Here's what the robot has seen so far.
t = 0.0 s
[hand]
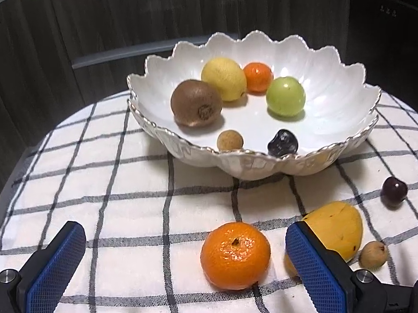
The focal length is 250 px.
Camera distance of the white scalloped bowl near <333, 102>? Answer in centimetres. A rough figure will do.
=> 28
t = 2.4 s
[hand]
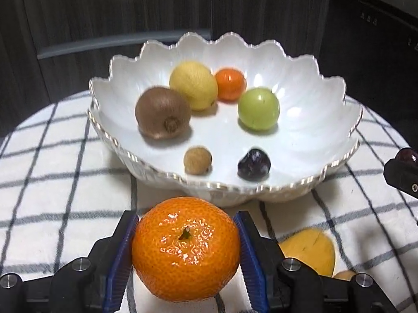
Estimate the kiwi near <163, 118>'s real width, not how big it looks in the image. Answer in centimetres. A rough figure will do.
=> 6
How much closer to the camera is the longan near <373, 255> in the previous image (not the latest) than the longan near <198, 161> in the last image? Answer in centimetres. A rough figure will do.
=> 9
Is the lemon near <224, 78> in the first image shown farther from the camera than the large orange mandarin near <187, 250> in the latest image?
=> yep
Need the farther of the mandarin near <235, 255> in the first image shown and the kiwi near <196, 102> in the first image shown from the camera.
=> kiwi
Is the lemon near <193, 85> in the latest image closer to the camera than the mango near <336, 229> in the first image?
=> nope
